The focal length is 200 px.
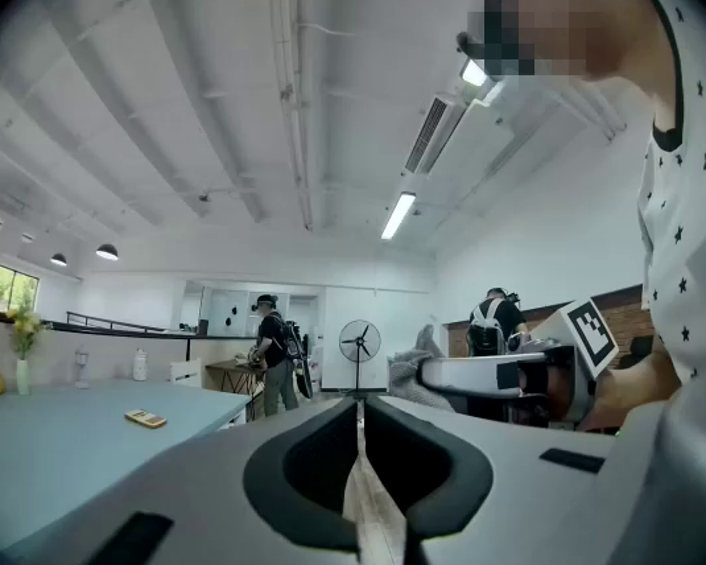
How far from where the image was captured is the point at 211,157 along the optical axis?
2.512 metres

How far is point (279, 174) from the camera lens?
302.2 centimetres

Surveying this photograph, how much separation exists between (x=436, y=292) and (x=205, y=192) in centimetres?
460.4

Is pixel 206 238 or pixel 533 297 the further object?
pixel 206 238

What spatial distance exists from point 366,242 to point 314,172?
2041 millimetres

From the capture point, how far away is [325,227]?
4.365m

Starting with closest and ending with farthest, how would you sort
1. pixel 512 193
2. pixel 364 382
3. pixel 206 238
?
pixel 512 193
pixel 364 382
pixel 206 238

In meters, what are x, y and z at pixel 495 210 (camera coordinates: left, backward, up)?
(-2.164, -2.611, 1.138)

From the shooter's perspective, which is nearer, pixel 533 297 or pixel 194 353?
pixel 194 353

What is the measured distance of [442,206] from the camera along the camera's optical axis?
3.002m

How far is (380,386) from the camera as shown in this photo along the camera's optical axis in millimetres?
3530

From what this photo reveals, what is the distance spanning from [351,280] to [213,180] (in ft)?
10.707

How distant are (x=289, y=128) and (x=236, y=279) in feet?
9.960

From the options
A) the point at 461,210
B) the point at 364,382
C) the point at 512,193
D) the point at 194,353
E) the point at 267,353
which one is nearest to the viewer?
the point at 194,353

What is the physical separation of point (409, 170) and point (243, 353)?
296.3 cm

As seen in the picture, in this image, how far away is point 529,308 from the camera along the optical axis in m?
1.915

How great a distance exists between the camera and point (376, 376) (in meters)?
3.574

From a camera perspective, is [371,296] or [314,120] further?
[371,296]

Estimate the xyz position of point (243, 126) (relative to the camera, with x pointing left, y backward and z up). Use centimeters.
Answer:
(142.7, -209.8, 208.0)

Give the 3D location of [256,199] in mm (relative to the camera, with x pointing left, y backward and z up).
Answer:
(1885, -3615, 1645)

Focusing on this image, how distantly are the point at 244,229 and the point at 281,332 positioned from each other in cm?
339.7

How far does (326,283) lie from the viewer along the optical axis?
4.029m

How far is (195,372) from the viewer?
48.11 inches
